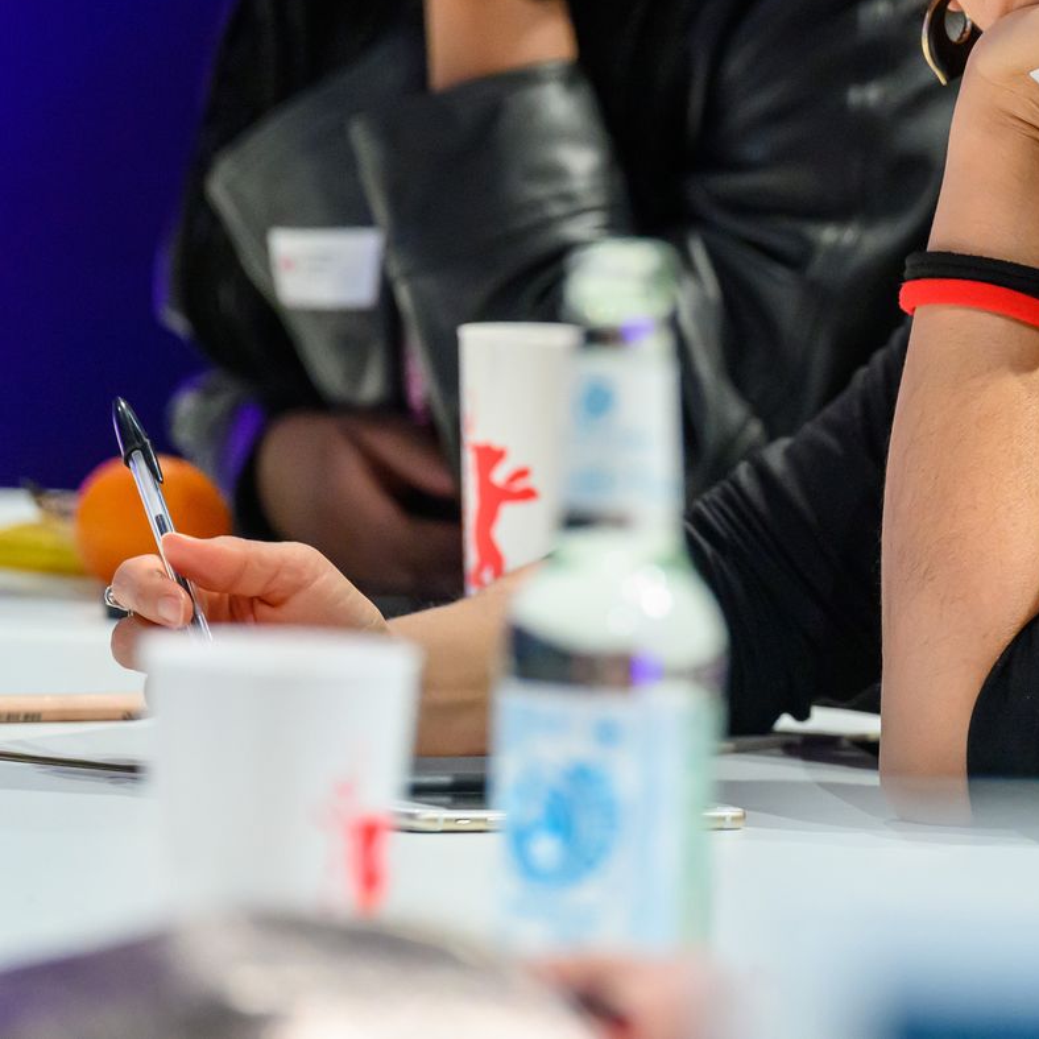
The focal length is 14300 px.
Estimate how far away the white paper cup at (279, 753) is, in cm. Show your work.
Endpoints: (279, 630), (279, 906)
True size: about 7.4 cm
Apparent size = 906 - 630 = 276 px
Distance from the camera = focal length * true size / apparent size = 14300 * 7.4 / 276 = 383.4 cm
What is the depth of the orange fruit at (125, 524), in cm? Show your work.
Endpoints: (75, 543), (215, 485)
True size: about 4.9 cm
Apparent size = sqrt((215 - 75)^2 + (543 - 485)^2) = 152 px
Distance from the camera = focal length * true size / apparent size = 14300 * 4.9 / 152 = 461.0 cm
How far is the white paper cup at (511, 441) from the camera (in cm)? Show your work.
Endpoints: (491, 323), (491, 584)
True size: about 8.2 cm
Apparent size = 584 - 323 = 261 px
Distance from the camera = focal length * true size / apparent size = 14300 * 8.2 / 261 = 449.3 cm
